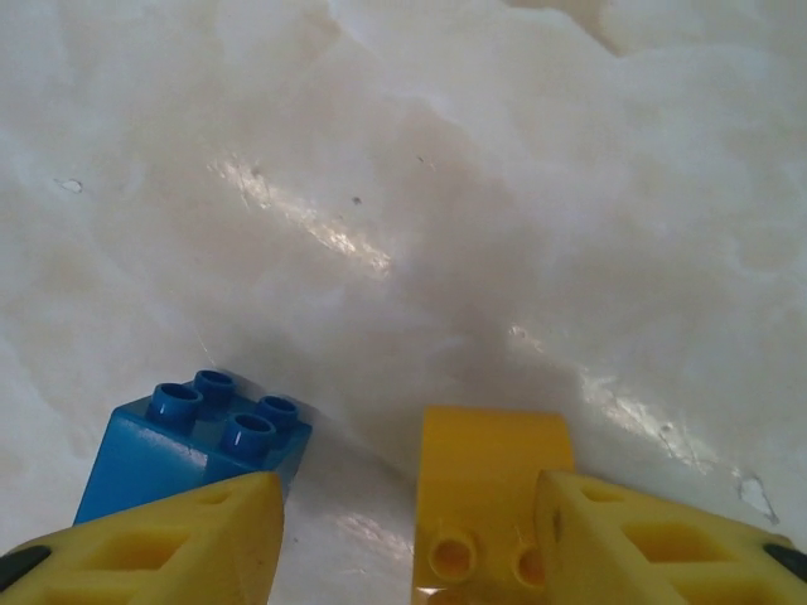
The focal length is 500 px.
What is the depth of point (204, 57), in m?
0.119
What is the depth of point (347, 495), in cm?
12.0
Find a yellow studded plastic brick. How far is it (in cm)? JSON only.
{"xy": [486, 465], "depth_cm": 10.1}
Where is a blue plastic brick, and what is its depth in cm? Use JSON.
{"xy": [191, 441], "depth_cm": 9.5}
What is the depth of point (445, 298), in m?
0.116
